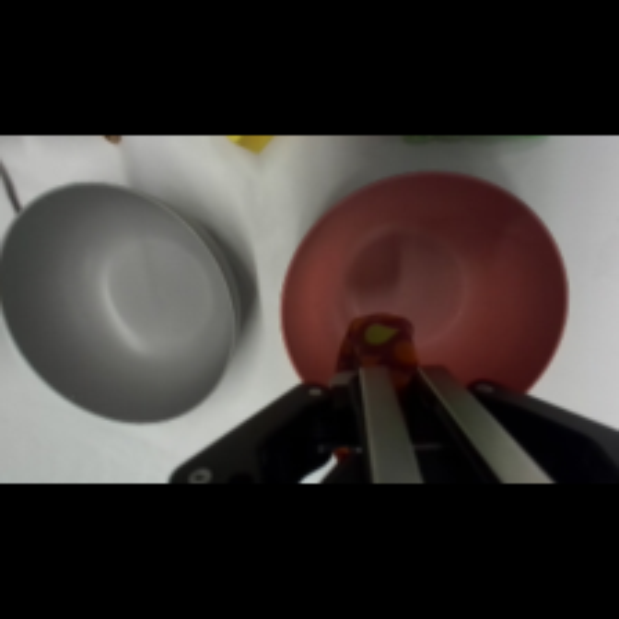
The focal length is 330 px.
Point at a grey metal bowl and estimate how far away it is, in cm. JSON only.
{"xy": [131, 310], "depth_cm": 29.2}
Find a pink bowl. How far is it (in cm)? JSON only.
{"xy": [479, 280], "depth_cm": 24.2}
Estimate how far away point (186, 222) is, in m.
0.21
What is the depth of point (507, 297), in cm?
23.0
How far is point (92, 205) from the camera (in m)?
0.23
